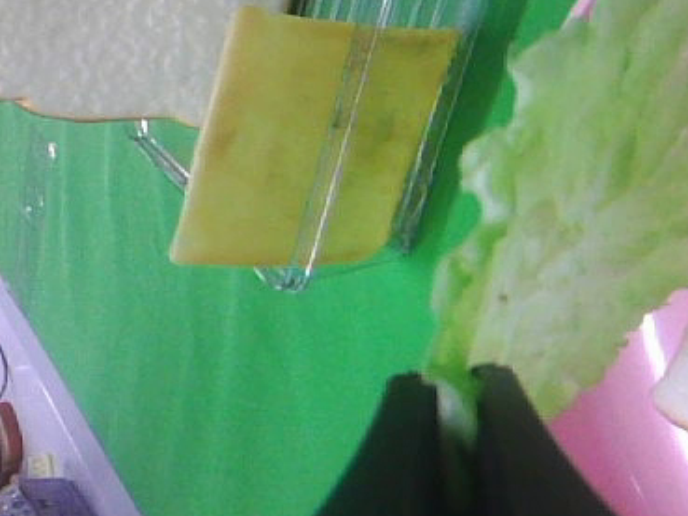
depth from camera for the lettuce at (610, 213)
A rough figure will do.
0.12 m
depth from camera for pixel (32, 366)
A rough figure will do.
1.20 m
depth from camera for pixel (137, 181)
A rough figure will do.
0.48 m
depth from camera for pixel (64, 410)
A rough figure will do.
1.14 m
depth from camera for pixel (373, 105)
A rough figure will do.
0.27 m
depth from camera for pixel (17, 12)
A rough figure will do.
0.31 m
